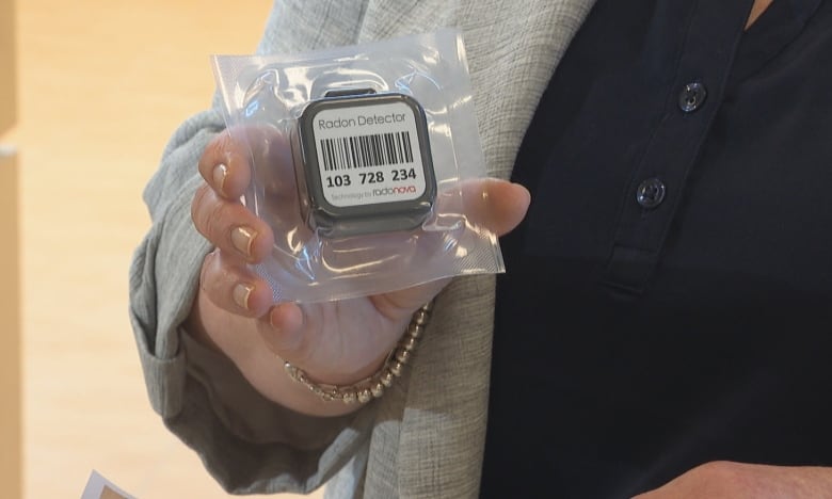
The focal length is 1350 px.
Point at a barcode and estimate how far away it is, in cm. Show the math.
Pixel: (366, 150)
Opposite edges: (321, 155), (412, 147)
Size in pixels = √((412 - 321)² + (155 - 147)²) = 91 px
True size ≈ 3.5 cm
Distance from the camera = focal length · true size / size in pixels = 1350 · 3.5 / 91 = 51.9 cm
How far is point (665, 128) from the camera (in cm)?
56.4
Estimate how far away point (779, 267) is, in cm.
53.7
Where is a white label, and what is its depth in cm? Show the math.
Pixel: (369, 155)
Opposite edges: (315, 134), (424, 175)
Size in pixels = √((424 - 315)² + (175 - 134)²) = 116 px
True size ≈ 4.5 cm
Distance from the camera = focal length · true size / size in pixels = 1350 · 4.5 / 116 = 52.4 cm
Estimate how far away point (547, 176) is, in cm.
58.5
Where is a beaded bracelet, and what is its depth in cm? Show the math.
Pixel: (376, 379)
Opposite edges: (318, 396), (429, 321)
Size in pixels = √((429 - 318)² + (396 - 321)²) = 134 px
True size ≈ 5.9 cm
Distance from the camera = focal length · true size / size in pixels = 1350 · 5.9 / 134 = 59.4 cm
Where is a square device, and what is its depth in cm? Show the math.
Pixel: (365, 163)
Opposite edges: (353, 91), (376, 231)
Size in pixels = √((376 - 353)² + (231 - 91)²) = 142 px
True size ≈ 5.5 cm
Distance from the camera = focal length · true size / size in pixels = 1350 · 5.5 / 142 = 52.3 cm
